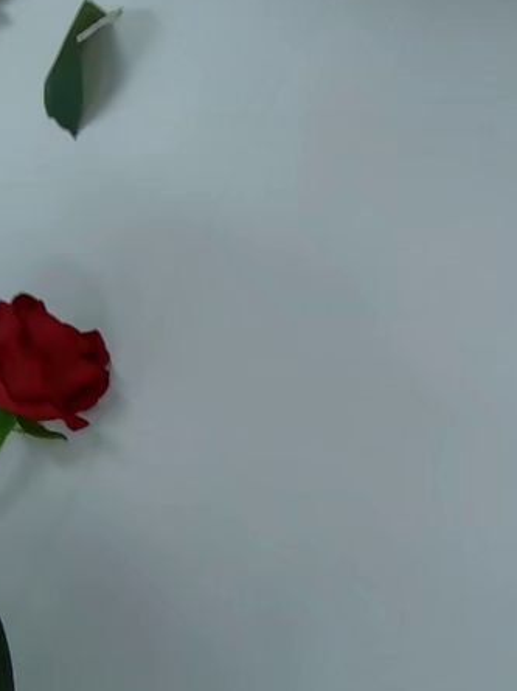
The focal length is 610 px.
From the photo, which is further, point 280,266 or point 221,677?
point 280,266

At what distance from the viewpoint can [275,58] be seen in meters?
0.391

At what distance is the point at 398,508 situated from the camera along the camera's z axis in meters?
0.279

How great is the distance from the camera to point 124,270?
1.295 ft

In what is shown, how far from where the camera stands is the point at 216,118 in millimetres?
399

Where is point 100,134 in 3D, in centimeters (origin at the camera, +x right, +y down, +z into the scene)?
(-11.6, -15.5, 44.5)

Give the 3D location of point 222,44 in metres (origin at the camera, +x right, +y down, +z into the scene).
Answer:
(-0.025, -0.209, 0.416)

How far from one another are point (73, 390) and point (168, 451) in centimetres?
6.5

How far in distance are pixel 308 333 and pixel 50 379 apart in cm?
14.2

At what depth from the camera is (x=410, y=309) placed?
11.94 inches

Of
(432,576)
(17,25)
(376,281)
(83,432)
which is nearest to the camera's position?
(432,576)

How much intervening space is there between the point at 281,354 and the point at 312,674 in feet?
0.500

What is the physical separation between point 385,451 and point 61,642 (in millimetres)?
208

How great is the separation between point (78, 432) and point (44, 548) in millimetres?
70

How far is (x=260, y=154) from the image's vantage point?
0.373 meters

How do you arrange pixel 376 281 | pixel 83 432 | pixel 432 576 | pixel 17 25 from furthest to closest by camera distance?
pixel 17 25, pixel 83 432, pixel 376 281, pixel 432 576

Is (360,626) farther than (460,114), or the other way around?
(460,114)

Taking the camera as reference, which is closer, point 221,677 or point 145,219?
point 221,677

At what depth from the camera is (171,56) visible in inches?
17.16

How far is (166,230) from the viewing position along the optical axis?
0.389 m

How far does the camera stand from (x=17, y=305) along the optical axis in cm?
35.4

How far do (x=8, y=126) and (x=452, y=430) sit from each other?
1.409ft

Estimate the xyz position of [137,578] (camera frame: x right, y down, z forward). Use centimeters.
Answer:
(-6.4, 12.4, 32.8)
